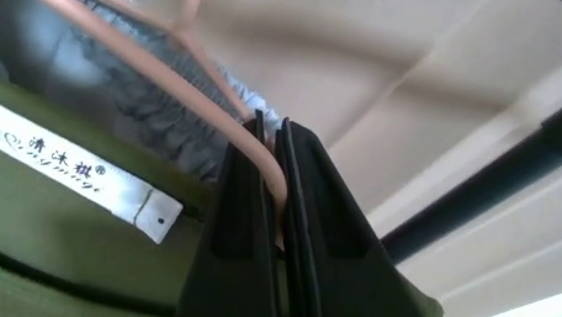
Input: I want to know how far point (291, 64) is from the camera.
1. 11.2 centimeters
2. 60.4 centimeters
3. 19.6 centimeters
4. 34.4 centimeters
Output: 4
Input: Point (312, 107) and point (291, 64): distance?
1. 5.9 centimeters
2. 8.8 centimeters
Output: 1
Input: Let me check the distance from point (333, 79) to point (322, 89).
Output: 1.4 centimeters.
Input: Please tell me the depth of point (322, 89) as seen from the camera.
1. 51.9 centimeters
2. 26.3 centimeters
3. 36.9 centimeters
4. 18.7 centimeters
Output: 3
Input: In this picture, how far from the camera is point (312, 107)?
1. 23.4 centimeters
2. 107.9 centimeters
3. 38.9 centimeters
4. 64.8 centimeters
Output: 3
